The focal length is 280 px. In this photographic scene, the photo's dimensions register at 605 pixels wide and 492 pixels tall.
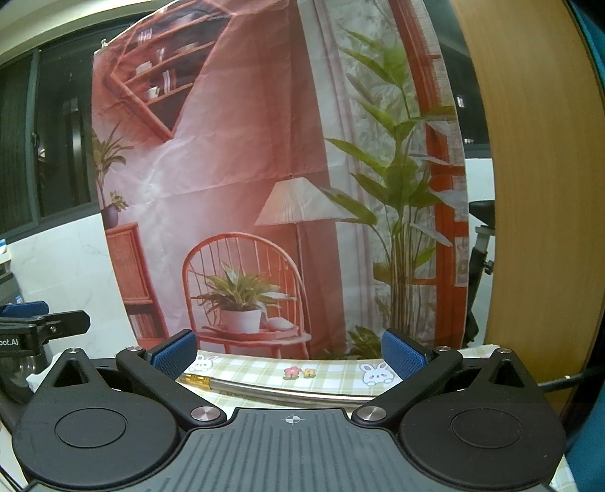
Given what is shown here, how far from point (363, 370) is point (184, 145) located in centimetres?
80.9

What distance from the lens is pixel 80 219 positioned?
46.29 inches

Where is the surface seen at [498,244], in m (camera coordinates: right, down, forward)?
(0.501, -0.048, 0.545)

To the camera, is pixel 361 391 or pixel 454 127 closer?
pixel 361 391

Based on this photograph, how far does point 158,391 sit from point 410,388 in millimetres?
67

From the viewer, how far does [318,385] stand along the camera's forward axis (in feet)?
1.916

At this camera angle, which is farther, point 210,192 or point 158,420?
point 210,192

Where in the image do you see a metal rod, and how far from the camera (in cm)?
(280, 392), 54.4 cm

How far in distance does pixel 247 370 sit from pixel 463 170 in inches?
30.92

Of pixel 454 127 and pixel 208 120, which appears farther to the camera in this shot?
pixel 208 120

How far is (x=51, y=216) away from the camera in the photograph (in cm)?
117.0

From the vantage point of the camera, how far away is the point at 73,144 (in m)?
1.171

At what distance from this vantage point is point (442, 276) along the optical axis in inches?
28.80

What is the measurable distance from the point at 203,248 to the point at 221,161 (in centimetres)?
27.3

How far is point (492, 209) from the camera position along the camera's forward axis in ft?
2.574

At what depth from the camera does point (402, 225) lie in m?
0.723

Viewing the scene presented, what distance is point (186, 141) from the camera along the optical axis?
775 millimetres

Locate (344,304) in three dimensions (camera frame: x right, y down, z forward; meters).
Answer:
(0.160, 0.117, 0.823)
